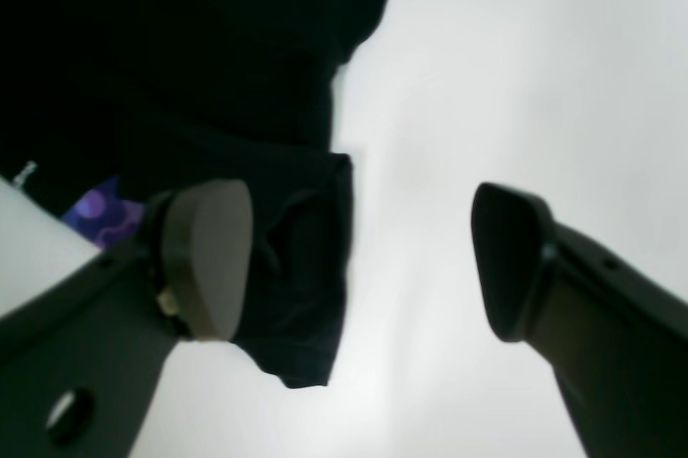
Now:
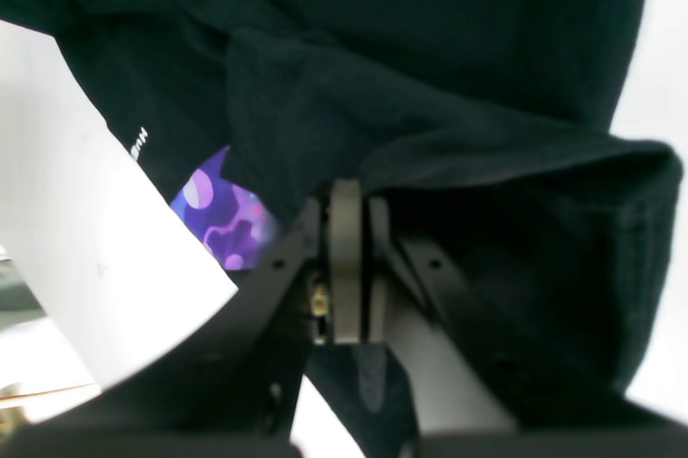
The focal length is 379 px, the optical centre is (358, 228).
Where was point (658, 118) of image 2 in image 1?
[361, 149]
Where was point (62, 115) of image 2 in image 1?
out of view
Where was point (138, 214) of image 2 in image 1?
[17, 233]
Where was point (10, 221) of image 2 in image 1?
out of view
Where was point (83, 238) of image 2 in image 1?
out of view
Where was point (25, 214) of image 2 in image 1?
out of view
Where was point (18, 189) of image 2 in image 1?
out of view
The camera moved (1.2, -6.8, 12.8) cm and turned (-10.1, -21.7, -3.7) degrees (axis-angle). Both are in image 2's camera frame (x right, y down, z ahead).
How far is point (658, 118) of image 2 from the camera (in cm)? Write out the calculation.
In image 1: (361, 149)
Lens distortion: small
With the camera's turn undone = (361, 149) rotated by (10.1, 21.7, 3.7) degrees = (526, 70)
Parallax in x = 526 - 658 = -132 px
Pixels from centre = 526 - 358 = 168 px
Depth = (focal length * move right - pixels from centre * move ahead) / parallax = (379 * 1.2 - 168 * 12.8) / (-132) = (454.8 - 2150.4) / (-132) = -1695.6 / (-132) = 12.8 cm
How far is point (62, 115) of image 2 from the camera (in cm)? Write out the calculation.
In image 1: out of view, so can't triangulate
Depth: about 36.6 cm
